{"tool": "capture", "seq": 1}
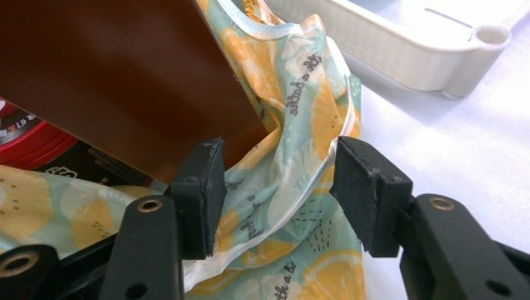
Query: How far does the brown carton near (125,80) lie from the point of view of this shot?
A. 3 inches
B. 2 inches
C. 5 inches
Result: A
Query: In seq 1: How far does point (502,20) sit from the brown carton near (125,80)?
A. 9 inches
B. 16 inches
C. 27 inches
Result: A
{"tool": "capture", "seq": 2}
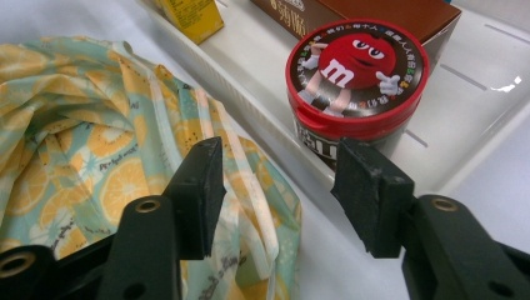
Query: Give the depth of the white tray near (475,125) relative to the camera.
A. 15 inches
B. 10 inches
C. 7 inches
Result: C
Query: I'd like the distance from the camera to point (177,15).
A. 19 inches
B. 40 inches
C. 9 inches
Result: C
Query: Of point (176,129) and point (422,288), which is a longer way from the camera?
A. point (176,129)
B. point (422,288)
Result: A
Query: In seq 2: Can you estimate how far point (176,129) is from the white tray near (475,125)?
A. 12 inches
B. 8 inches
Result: B
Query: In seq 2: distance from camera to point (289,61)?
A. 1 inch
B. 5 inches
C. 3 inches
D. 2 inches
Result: B
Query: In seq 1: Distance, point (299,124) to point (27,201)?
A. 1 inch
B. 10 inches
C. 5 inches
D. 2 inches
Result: C
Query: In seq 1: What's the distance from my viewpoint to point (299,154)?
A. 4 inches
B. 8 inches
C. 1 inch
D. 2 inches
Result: A
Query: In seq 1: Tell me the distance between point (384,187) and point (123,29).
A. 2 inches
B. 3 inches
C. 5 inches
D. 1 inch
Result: B
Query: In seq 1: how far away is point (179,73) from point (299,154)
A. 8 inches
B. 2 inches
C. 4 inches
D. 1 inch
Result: B
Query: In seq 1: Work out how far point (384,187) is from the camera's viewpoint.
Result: 3 inches
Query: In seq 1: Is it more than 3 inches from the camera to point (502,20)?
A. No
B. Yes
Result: B
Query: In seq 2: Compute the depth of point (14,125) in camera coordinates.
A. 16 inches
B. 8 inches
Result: B
